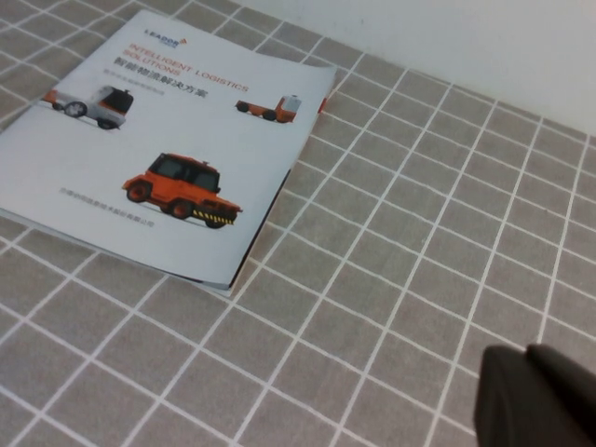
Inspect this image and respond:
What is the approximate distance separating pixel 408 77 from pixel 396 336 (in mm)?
325

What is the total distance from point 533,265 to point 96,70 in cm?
41.4

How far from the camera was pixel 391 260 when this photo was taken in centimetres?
43.1

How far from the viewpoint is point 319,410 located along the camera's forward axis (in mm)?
342

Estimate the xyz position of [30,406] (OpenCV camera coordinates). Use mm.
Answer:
(-148, 95, 317)

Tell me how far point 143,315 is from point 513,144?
390 millimetres

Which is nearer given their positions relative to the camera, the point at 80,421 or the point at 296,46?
the point at 80,421

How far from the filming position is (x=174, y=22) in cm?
59.2

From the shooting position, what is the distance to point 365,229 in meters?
0.448

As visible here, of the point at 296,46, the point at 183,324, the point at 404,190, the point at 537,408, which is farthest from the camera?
the point at 296,46

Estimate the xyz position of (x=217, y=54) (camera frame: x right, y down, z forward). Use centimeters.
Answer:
(-8.0, -18.2, 57.0)

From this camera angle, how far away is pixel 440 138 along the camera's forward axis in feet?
1.781

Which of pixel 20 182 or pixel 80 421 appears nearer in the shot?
pixel 80 421

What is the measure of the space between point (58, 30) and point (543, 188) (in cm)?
48.4

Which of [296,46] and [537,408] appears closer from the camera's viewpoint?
[537,408]

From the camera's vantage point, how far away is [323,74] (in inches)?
22.79

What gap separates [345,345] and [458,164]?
23.5cm

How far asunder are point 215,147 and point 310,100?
0.395ft

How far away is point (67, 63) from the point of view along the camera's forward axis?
0.523 metres

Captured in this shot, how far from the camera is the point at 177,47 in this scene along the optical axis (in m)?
0.565

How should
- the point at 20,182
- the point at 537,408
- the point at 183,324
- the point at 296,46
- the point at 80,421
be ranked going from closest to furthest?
the point at 537,408 < the point at 80,421 < the point at 183,324 < the point at 20,182 < the point at 296,46

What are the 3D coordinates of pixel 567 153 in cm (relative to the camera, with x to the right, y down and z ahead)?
(26.6, -8.1, 56.0)

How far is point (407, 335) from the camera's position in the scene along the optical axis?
0.388 meters
